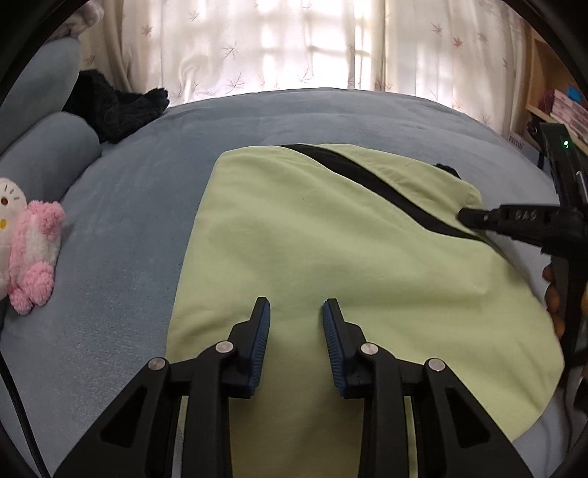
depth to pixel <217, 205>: 15.7 cm
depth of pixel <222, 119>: 41.8 cm
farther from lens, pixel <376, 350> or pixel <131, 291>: Pixel <131, 291>
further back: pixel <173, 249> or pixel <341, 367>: Pixel <173, 249>
